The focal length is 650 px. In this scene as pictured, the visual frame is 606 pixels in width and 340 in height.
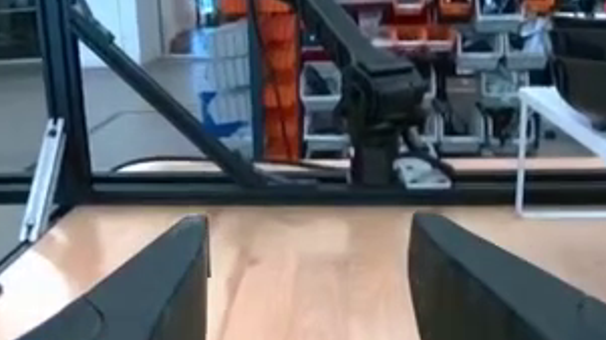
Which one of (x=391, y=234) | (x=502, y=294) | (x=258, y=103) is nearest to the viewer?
(x=502, y=294)

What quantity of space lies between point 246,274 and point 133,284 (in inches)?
20.65

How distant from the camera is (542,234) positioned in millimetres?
670

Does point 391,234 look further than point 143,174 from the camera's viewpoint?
No

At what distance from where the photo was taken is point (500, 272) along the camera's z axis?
0.085 m

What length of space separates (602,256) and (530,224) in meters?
0.087

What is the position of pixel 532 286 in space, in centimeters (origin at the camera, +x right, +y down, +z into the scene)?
(2.7, 1.4, 8.1)

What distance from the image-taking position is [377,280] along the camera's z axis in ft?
1.899

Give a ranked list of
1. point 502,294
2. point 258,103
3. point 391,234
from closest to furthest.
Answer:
point 502,294 < point 391,234 < point 258,103

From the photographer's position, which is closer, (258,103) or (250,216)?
(250,216)

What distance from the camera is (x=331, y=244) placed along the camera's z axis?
65.8 cm

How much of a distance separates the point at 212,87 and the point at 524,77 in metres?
1.600

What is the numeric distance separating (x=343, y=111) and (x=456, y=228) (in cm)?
67.2

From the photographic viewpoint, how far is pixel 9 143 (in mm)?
3280

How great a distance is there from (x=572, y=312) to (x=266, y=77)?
2.893 meters

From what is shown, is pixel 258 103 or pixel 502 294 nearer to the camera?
pixel 502 294

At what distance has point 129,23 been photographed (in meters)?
4.354

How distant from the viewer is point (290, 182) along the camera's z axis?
2.523 feet

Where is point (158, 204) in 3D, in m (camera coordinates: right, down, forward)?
(-0.175, 0.041, 0.776)

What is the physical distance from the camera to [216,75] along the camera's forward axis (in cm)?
328.0

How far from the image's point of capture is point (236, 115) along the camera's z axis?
3251 millimetres

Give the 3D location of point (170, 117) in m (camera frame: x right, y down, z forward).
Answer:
(-0.158, -0.062, 0.761)

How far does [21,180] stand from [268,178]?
324 mm
